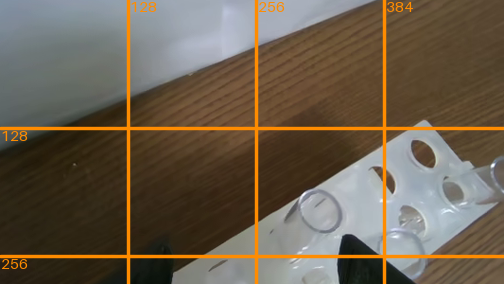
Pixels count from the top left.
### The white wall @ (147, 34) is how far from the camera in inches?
8.5 inches

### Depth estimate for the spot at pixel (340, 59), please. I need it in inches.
11.7 inches

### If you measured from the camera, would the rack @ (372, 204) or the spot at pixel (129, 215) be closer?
the rack @ (372, 204)

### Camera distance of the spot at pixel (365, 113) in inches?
10.9 inches

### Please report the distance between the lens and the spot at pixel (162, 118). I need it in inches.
10.1 inches

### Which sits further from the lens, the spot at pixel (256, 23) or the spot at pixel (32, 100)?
the spot at pixel (256, 23)

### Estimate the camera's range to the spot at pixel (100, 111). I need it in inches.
10.0 inches

